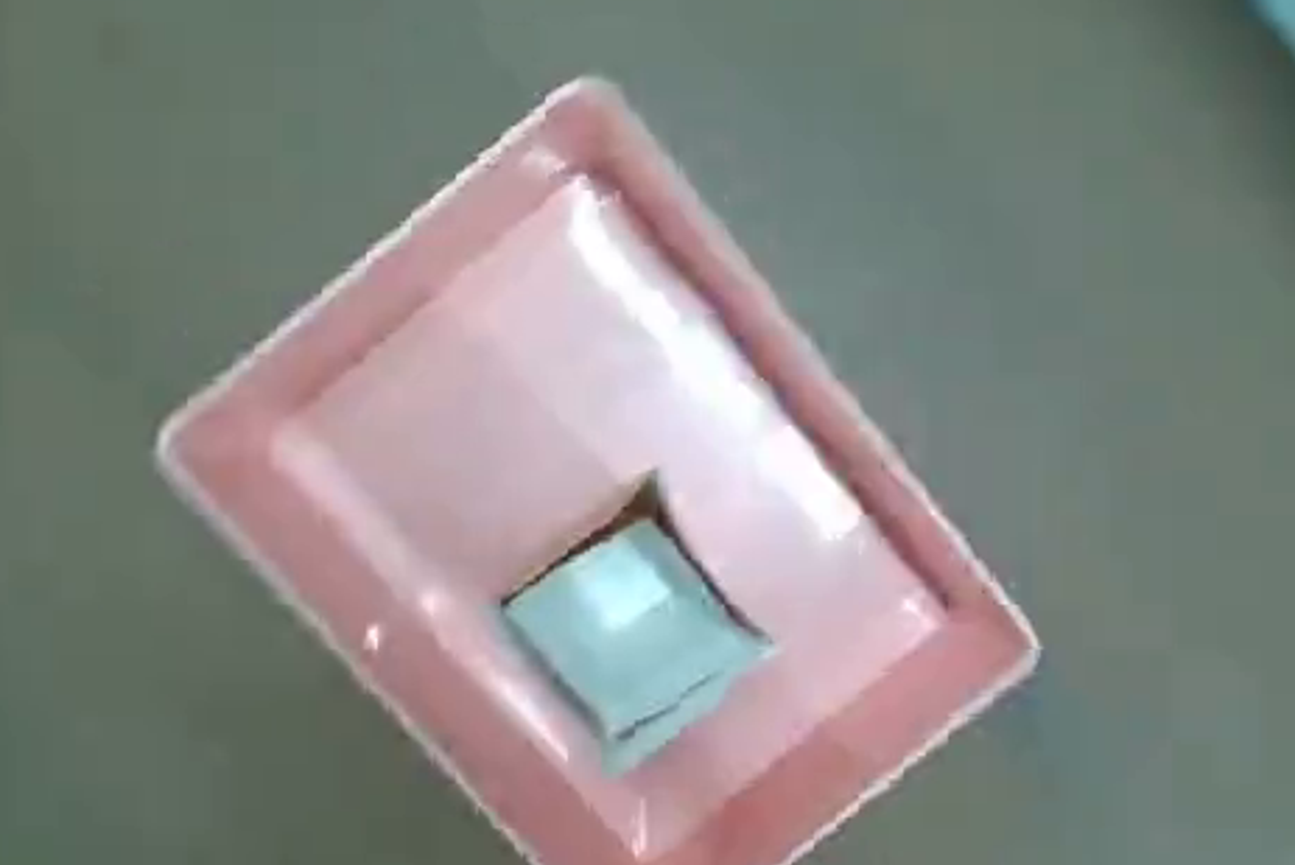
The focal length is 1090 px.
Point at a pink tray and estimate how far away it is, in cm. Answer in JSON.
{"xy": [460, 404], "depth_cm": 54.8}
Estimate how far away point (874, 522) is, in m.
0.571
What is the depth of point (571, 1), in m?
0.528
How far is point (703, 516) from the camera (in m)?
0.565
